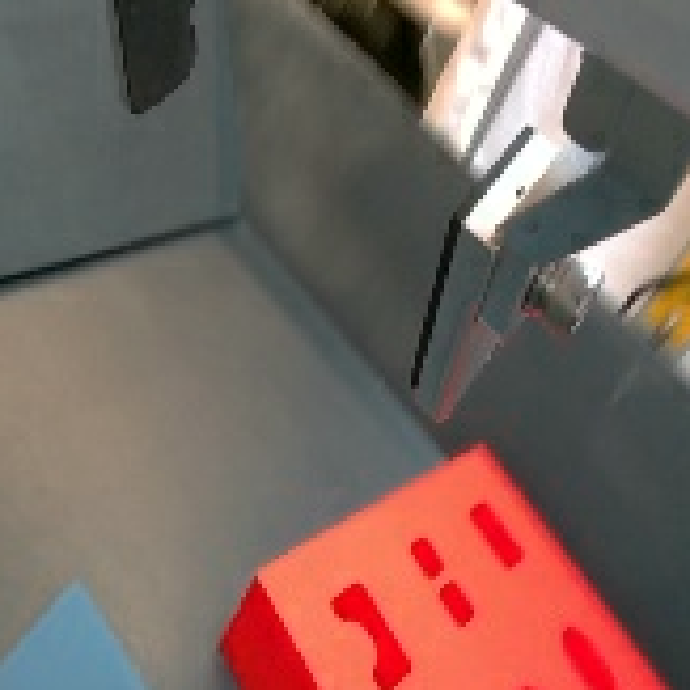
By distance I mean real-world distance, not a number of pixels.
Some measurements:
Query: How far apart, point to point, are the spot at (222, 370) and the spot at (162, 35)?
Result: Best guess: 0.332 metres.
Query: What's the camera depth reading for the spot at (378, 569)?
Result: The spot at (378, 569) sits about 0.367 metres away.
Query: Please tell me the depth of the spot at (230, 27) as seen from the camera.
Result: The depth is 0.604 metres.
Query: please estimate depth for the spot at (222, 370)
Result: Roughly 0.475 metres.
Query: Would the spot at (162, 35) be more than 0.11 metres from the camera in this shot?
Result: yes
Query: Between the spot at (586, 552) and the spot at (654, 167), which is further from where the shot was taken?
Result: That's the spot at (586, 552).
